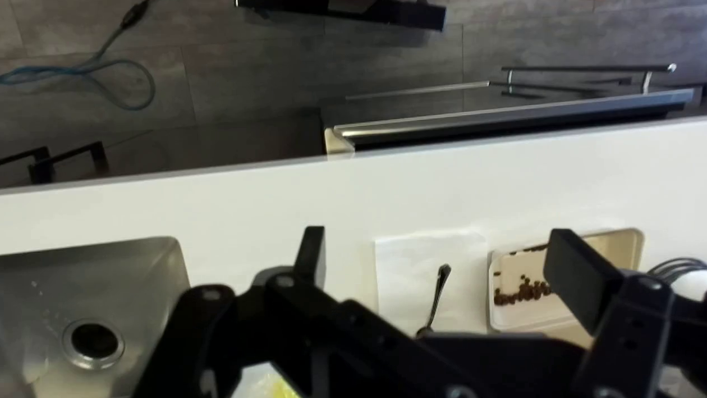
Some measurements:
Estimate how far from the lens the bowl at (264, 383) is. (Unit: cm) It's 65.6 cm away.
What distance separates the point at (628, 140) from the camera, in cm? Around 60.3 cm.
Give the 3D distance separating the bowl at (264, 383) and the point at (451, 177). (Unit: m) ~0.437 m
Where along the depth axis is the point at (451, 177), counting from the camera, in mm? 599 mm or so.
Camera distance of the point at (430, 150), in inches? Close to 23.1 in.
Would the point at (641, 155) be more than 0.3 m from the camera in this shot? yes
